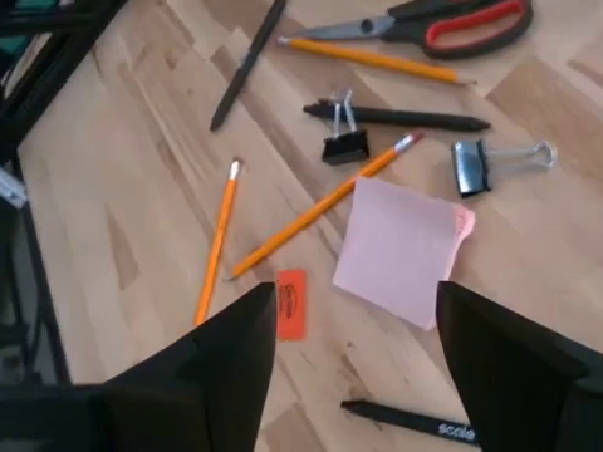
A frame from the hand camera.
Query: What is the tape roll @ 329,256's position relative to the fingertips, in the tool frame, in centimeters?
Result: I can't find the tape roll in this picture.
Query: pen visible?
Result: yep
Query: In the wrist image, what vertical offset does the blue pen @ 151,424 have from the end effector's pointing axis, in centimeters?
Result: I can't spot any blue pen.
